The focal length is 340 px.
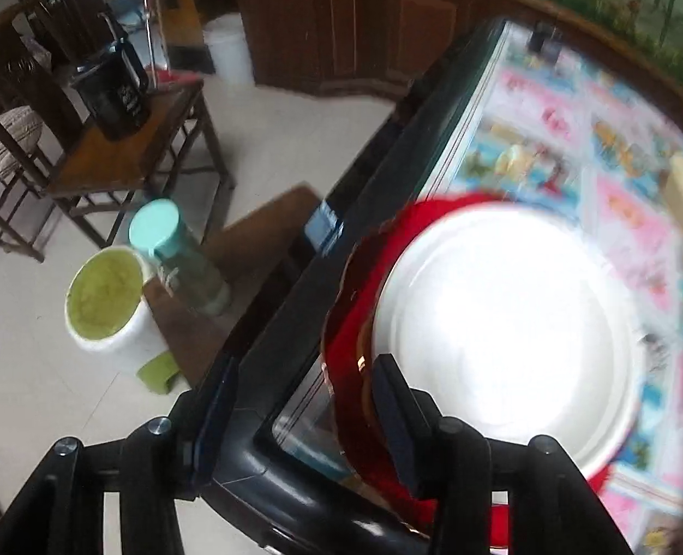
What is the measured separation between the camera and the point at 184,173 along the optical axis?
1.128m

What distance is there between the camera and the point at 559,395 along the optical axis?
0.129 m

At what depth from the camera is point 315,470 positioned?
161 millimetres

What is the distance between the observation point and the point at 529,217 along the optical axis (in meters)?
0.142

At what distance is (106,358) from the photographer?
58.1 centimetres

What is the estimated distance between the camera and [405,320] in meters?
0.146

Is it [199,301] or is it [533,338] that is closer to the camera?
[533,338]

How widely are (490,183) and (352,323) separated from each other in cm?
18.8

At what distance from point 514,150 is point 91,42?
3.102 m

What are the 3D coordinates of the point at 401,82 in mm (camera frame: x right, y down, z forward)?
(300, -894, 1353)

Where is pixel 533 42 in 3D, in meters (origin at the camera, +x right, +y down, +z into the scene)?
(0.339, -0.388, 0.395)

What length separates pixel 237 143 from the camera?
130.9 centimetres

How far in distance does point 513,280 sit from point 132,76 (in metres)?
0.938

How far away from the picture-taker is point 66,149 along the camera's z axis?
0.666 m

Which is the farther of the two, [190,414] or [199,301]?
[199,301]

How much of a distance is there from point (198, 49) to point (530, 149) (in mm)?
1971

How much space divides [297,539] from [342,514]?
31mm

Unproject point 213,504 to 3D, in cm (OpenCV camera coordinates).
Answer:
(-7.3, 13.8, 15.8)

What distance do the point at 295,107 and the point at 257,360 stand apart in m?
1.504

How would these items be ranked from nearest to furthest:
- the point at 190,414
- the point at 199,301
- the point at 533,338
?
the point at 190,414 < the point at 533,338 < the point at 199,301

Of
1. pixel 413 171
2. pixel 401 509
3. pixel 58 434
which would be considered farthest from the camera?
pixel 58 434

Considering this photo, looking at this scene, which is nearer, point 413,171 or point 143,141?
point 413,171

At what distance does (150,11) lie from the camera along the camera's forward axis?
1.146 metres
